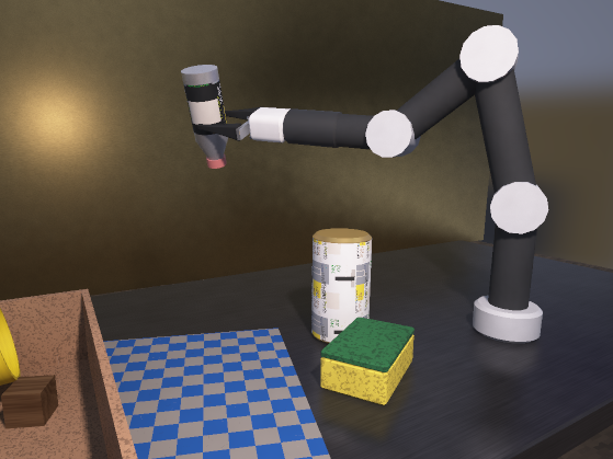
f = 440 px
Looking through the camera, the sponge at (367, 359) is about 37.8 cm away.
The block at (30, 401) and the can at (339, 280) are 29.4 cm apart.
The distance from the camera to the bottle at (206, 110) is 62.1 cm.
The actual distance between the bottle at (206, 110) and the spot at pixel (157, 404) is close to 40.6 cm.
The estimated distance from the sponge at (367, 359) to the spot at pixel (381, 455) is 8.1 cm.
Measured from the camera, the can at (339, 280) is 47.0 cm away.
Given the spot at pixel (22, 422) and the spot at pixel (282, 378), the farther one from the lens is the spot at pixel (282, 378).
